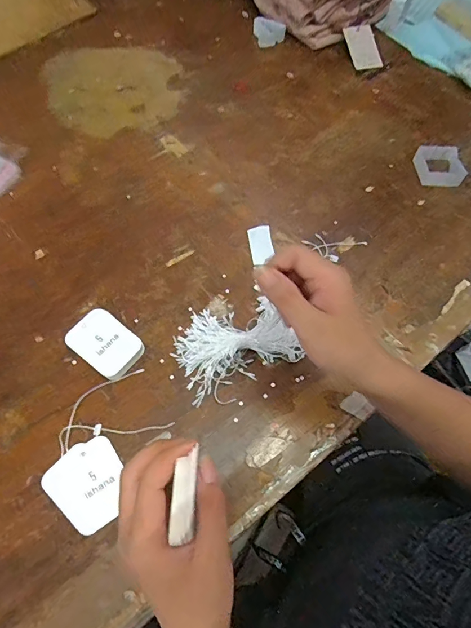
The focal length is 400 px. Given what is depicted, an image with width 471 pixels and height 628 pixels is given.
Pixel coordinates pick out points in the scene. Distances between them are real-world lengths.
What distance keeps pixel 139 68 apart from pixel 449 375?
81.6 centimetres

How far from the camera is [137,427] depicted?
384 mm

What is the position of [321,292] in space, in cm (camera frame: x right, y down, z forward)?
(6.3, -1.6, 29.1)

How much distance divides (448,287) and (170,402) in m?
0.35

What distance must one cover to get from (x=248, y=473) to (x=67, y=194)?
403 millimetres

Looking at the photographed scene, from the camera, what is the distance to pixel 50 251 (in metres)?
0.47

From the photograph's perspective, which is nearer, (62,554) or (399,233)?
(62,554)

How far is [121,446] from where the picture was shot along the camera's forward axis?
0.37 metres

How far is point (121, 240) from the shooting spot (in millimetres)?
483

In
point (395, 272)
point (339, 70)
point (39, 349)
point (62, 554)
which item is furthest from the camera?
point (339, 70)

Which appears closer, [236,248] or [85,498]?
[85,498]

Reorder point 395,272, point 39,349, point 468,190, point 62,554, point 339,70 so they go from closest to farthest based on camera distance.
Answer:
point 62,554
point 39,349
point 395,272
point 468,190
point 339,70

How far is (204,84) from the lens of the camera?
0.61 m

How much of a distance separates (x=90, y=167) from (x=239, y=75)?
28.4cm

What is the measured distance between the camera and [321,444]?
1.259ft

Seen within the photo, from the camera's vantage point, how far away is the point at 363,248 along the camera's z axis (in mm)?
493

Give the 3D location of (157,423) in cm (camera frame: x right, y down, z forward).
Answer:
(-7.6, 10.6, 38.6)

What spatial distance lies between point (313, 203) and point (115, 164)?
27.3cm

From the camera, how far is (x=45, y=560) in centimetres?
33.1

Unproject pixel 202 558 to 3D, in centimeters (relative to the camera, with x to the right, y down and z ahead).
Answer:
(-2.1, 15.2, 24.6)

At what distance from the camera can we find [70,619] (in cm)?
31.3

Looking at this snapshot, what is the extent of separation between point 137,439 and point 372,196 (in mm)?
429

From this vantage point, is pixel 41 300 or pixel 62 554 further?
pixel 41 300
